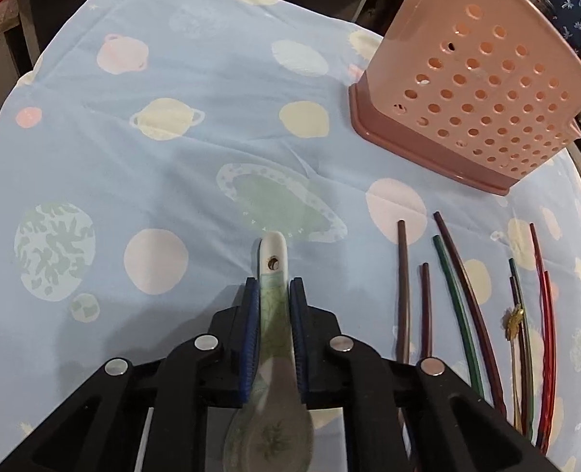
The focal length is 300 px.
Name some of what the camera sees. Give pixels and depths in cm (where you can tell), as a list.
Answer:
- ceramic spoon (270, 387)
- tablecloth (176, 165): 14.6 cm

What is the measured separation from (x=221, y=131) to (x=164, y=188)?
0.163ft

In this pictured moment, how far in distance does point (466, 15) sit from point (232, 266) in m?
0.172

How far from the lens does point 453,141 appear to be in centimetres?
18.1

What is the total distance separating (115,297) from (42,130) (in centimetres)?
11.5

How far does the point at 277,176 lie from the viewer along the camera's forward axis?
161mm

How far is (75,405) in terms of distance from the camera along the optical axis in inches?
1.75

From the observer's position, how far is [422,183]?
0.198 metres

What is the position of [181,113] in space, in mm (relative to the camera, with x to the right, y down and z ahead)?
(-65, -73, 159)

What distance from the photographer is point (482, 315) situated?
0.169m

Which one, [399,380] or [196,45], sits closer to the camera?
[399,380]

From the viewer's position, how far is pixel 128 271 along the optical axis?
119 millimetres

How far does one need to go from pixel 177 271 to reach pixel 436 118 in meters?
0.179

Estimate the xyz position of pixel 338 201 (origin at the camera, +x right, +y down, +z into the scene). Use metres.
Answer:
(0.027, -0.020, 0.167)

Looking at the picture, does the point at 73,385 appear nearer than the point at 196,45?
Yes

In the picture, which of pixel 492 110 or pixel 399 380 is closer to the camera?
pixel 399 380

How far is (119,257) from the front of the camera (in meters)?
0.120

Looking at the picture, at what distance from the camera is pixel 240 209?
147 millimetres
